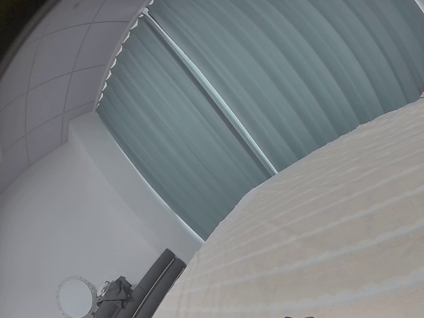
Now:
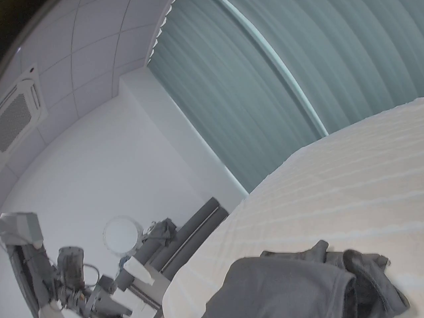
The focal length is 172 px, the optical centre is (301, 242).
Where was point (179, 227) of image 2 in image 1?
[134, 285]
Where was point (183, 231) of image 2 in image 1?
[139, 289]
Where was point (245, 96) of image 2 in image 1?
[192, 141]
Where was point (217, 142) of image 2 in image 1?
[167, 190]
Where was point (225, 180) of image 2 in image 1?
[178, 229]
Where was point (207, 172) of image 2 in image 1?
[159, 223]
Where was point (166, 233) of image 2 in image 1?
[121, 293]
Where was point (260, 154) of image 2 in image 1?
[212, 199]
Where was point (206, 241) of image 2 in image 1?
[162, 305]
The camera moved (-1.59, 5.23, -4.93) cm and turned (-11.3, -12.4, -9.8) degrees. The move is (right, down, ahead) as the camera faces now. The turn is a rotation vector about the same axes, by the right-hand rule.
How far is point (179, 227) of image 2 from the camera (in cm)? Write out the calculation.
Same point in image 1: (134, 285)
Lens distortion: too large to triangulate
Depth ~ 193.5 cm
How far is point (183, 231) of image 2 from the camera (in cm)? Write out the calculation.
Same point in image 1: (139, 289)
Lens distortion: too large to triangulate
Depth ~ 183.2 cm
